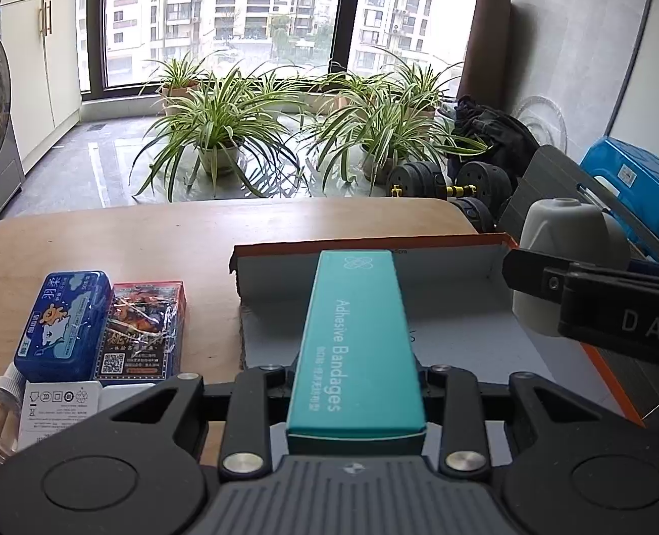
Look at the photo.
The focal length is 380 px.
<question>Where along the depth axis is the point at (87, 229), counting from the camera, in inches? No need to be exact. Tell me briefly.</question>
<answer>The point at (87, 229) appears at a camera distance of 13 inches.</answer>
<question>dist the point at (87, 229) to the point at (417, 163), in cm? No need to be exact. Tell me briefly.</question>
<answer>As the crow flies, the point at (87, 229) to the point at (417, 163) is 83 centimeters.</answer>
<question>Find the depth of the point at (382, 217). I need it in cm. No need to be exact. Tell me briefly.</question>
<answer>Looking through the camera, the point at (382, 217) is about 38 centimeters away.</answer>
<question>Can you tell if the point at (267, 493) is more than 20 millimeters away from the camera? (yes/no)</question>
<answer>yes</answer>
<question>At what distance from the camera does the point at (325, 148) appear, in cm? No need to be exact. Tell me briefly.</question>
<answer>In this image, the depth of the point at (325, 148) is roughly 103 centimeters.</answer>
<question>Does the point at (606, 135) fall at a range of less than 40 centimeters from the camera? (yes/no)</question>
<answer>no</answer>
